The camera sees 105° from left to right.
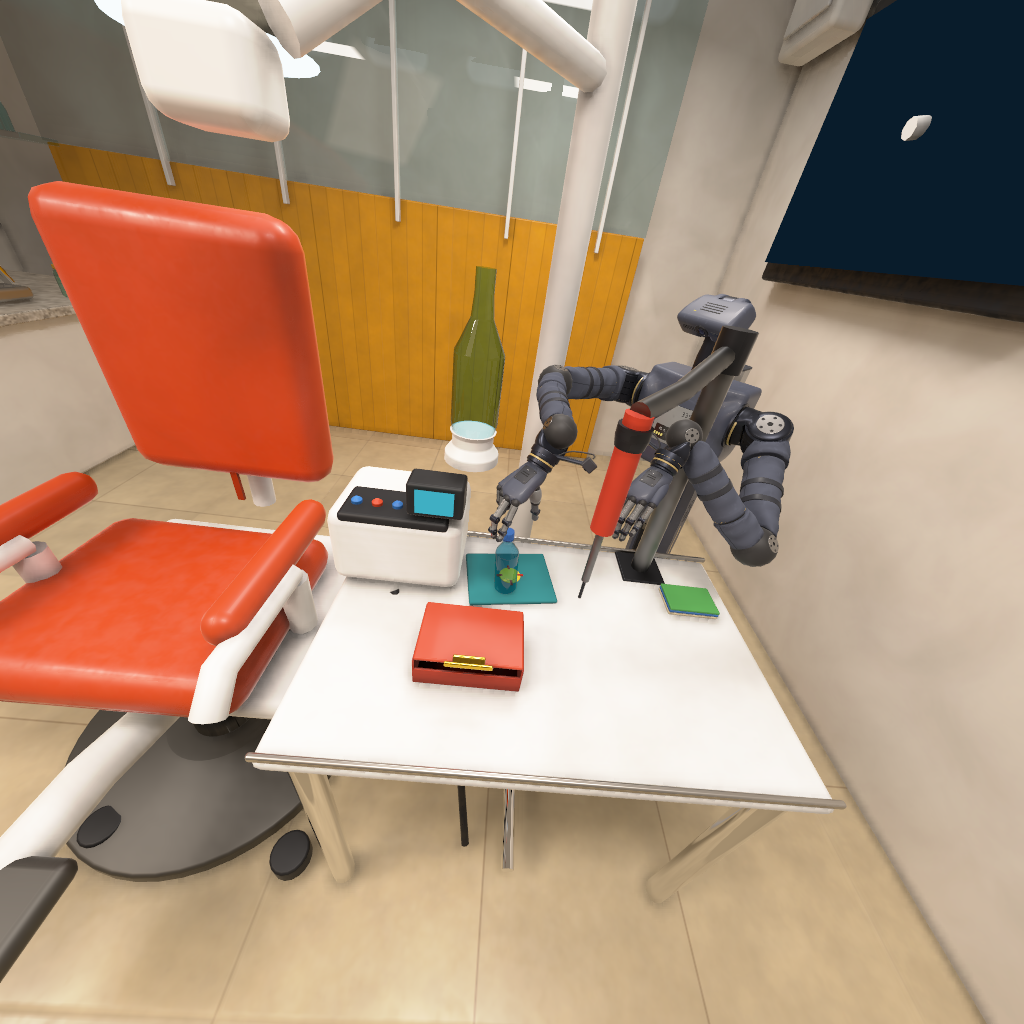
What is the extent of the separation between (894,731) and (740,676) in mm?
981

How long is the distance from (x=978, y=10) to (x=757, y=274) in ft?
3.958

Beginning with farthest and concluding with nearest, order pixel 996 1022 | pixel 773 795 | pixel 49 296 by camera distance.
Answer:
pixel 49 296, pixel 996 1022, pixel 773 795

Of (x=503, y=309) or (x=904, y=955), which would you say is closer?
(x=904, y=955)

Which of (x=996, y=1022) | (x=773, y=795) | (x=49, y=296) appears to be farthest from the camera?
(x=49, y=296)

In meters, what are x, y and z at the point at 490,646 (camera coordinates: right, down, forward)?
(-0.042, 0.261, 0.762)

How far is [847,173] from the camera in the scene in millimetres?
1602

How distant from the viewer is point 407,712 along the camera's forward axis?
714 mm

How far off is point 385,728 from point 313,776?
0.180 metres

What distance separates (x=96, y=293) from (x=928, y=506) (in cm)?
244.7

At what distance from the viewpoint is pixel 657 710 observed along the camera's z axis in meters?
0.781

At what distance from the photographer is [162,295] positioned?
92.5 centimetres

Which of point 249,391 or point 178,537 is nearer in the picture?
point 249,391

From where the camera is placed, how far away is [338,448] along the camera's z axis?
305.9 centimetres

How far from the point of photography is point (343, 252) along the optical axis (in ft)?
8.673

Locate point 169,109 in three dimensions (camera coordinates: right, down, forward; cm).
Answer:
(-46.8, -55.0, 53.6)

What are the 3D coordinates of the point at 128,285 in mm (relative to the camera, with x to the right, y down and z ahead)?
(-894, -528, 915)

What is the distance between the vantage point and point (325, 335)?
2.944m

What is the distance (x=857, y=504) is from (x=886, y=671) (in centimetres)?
61.9

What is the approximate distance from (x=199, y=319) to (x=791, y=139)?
312.8 centimetres

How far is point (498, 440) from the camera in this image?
339.9 centimetres

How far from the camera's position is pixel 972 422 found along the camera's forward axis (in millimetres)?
1211
